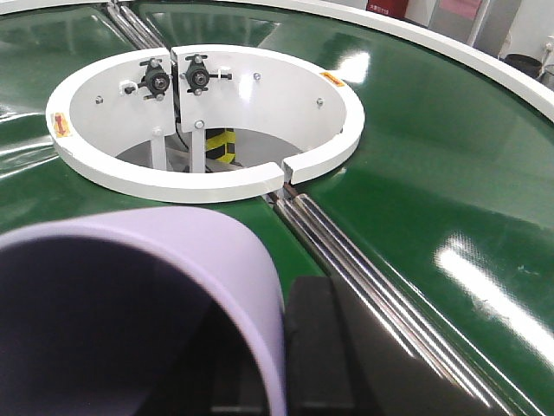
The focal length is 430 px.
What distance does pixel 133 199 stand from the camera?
69.0 cm

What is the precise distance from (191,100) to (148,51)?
0.555ft

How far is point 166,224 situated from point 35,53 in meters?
1.188

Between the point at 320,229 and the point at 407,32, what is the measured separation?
3.346 ft

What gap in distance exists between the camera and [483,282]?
633mm

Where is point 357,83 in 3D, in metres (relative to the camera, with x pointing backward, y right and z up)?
(-1.138, 0.214, 0.293)

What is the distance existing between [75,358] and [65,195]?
2.029 ft

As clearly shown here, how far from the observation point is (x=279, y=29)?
1.398m

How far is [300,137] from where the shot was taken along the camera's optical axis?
117.2cm

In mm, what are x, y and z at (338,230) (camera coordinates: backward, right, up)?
(-689, 100, -57)

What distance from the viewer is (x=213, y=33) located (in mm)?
1319

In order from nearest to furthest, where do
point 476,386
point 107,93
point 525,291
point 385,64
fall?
1. point 476,386
2. point 525,291
3. point 107,93
4. point 385,64

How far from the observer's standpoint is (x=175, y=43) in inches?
48.15

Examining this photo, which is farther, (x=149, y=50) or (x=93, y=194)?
(x=149, y=50)

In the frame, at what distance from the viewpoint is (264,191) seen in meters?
0.724

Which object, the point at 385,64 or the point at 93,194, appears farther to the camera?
the point at 385,64

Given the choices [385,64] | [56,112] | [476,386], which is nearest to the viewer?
[476,386]

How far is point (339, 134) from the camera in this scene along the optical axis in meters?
0.838

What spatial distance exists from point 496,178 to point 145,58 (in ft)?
2.702

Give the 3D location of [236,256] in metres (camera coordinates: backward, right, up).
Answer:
(-0.109, -0.010, -0.016)

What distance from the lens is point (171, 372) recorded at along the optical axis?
8.2 centimetres

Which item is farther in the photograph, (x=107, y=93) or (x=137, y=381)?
(x=107, y=93)

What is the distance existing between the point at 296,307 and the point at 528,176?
3.014 ft
